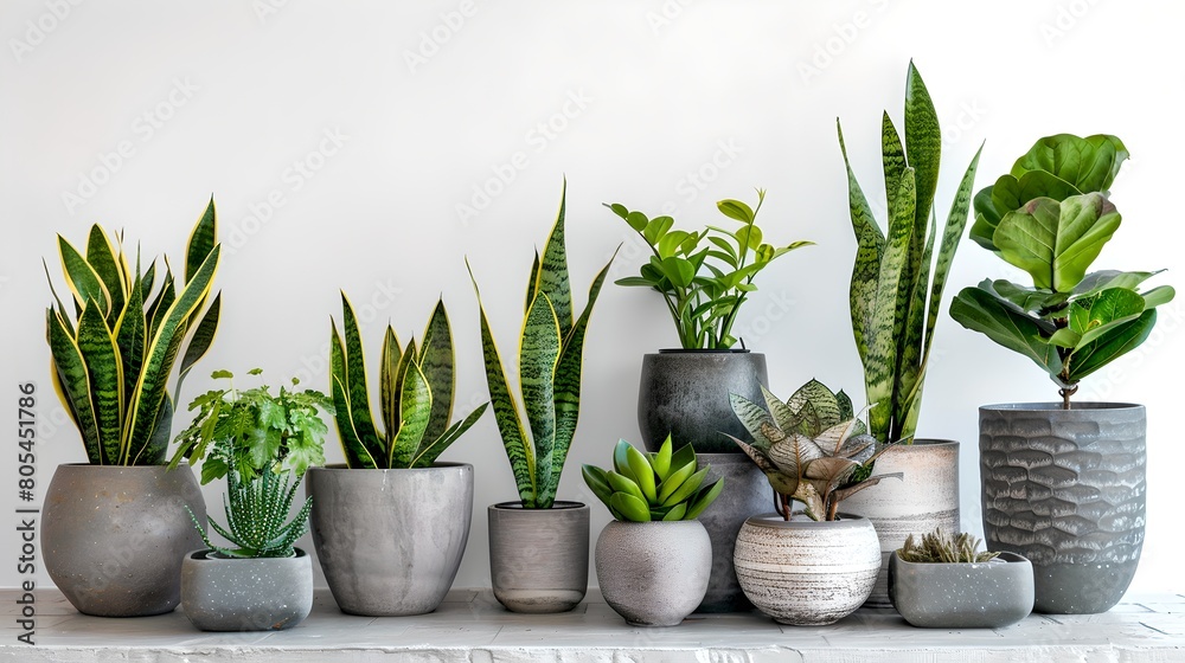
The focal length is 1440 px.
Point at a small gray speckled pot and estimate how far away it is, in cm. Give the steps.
Location: (962, 592)
Opposite edges: (889, 592), (1032, 592)
Apparent span = 1032 − 889 = 143 px
Real span ≈ 15.2 cm
Depth = focal length × real span / apparent span = 1440 × 15.2 / 143 = 153.1 cm
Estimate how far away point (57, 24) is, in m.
1.87
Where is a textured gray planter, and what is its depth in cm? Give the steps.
Location: (1067, 497)
Opposite edges: (1043, 403), (1095, 611)
Apparent span = √((1095 − 1043)² + (611 − 403)²) = 214 px
Real span ≈ 24.0 cm
Depth = focal length × real span / apparent span = 1440 × 24.0 / 214 = 161.5 cm
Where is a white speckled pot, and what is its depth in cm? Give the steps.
Location: (807, 566)
Opposite edges: (734, 564), (879, 567)
Apparent span = √((879 − 734)² + (567 − 564)²) = 145 px
Real span ≈ 15.7 cm
Depth = focal length × real span / apparent span = 1440 × 15.7 / 145 = 155.9 cm
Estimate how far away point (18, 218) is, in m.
1.86
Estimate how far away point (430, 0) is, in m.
1.86
